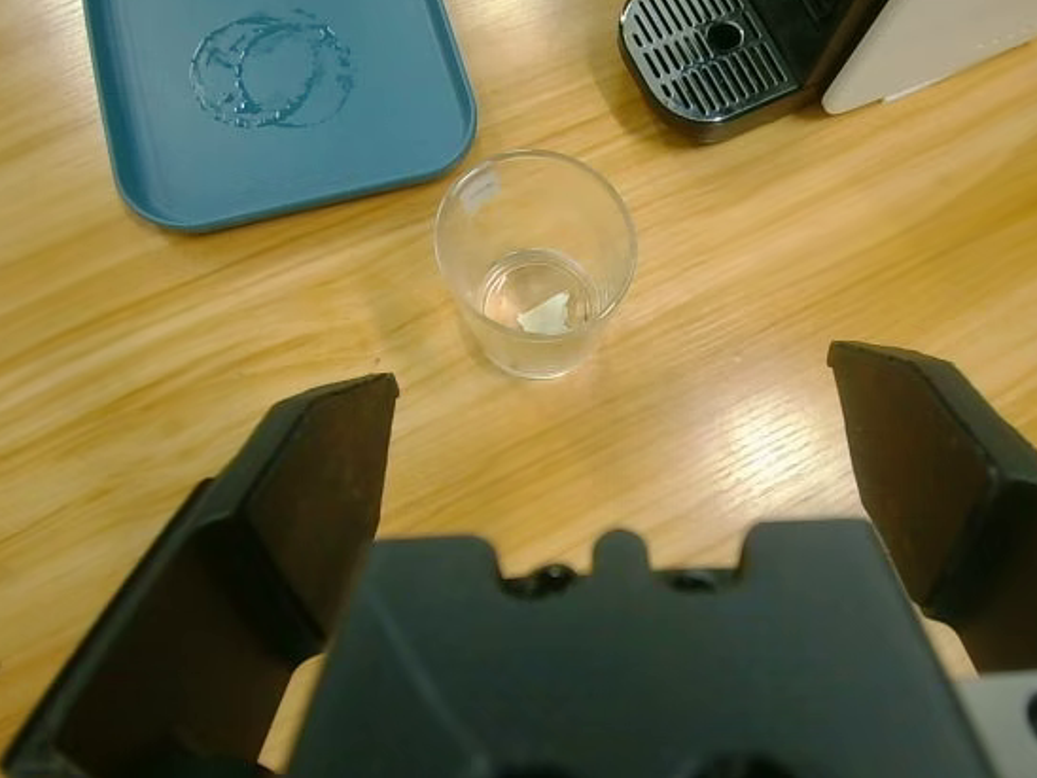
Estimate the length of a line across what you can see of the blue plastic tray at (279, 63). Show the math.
Actual size ≈ 17.1 cm
Opposite edges: (99, 85), (449, 29)
Apparent size = √((449 - 99)² + (85 - 29)²) = 354 px
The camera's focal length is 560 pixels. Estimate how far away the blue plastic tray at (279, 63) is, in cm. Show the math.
Depth = focal length × actual size / apparent size = 560 × 17.1 / 354 = 27.1 cm
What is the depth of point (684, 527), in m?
0.27
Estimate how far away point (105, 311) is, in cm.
25.4
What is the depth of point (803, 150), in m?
0.31
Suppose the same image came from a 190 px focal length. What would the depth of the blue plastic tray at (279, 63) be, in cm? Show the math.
Depth = focal length × actual size / apparent size = 190 × 17.1 / 354 = 9.2 cm
